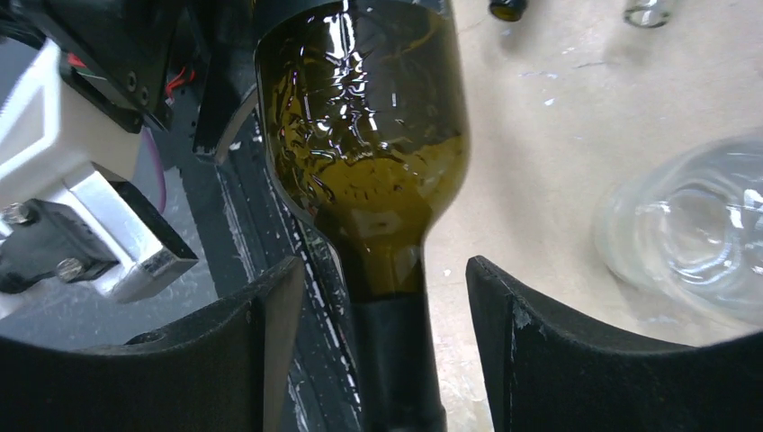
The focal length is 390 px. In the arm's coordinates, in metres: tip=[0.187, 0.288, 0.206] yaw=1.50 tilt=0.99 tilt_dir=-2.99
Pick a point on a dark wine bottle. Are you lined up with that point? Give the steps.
Dark wine bottle: pixel (363, 110)
Where the gripper would land if it went straight down: (384, 262)
Error right in the picture ~ 0.006 m (as if seen from straight overhead; perspective puts the point's pixel left of the landing spot)
Error up in the picture ~ 0.046 m
Picture right, in the arm's axes = (cos(yaw), sin(yaw)) = (cos(1.50), sin(1.50)) = (0.071, 0.997)
Picture up, in the arm's axes = (-sin(yaw), cos(yaw)) = (-0.997, 0.071)
Move = error right * picture right + error up * picture up = 0.006 * (0.071, 0.997) + 0.046 * (-0.997, 0.071) = (-0.045, 0.009) m
New position = tip + move = (0.187, 0.288) + (-0.045, 0.009) = (0.142, 0.297) m
Length of the move = sqrt((-0.045)**2 + 0.009**2) = 0.046 m
Lined up (within 0.02 m)? 0.046 >= 0.02, so no
